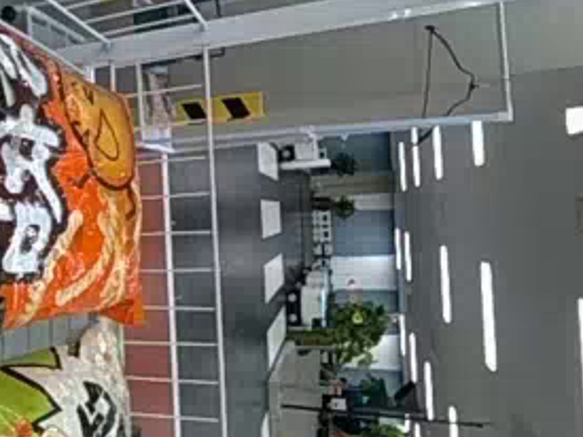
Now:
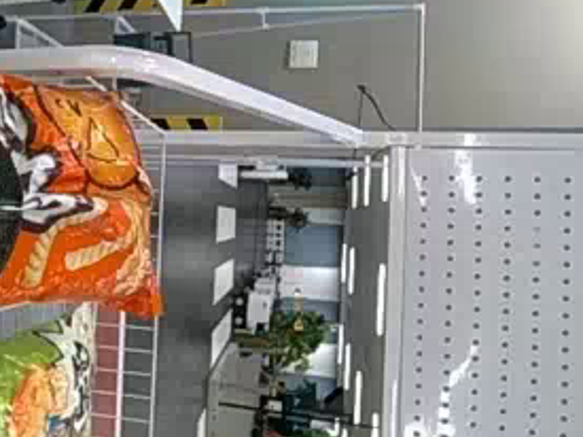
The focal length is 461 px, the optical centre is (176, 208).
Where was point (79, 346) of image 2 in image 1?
[93, 390]
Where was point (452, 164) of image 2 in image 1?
out of view
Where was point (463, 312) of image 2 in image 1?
out of view
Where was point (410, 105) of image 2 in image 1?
[483, 50]
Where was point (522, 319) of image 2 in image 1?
out of view
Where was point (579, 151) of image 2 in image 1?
out of view
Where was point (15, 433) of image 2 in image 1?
out of view
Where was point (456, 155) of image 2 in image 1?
out of view
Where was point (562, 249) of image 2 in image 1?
out of view
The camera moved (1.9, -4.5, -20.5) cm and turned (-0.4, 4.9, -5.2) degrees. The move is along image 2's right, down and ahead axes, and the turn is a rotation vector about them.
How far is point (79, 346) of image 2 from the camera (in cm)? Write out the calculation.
In image 1: (93, 390)
Lens distortion: small
Corrected for the turn = (93, 390) rotated by (0.4, -4.9, 5.2) degrees = (35, 380)
Parallax in x = 35 − 79 = -44 px
Pixels from centre = 35 − 176 = -141 px
Depth = (focal length × move right − pixels from centre × move ahead) / parallax = (461 × 1.9 − (-141) × (-20.5)) / (-44) = (875.9 − 2890.5) / (-44) = -2014.6 / (-44) = 45.8 cm
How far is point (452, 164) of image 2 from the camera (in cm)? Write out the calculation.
In image 1: out of view, so can't triangulate
Depth ≈ 45.8 cm
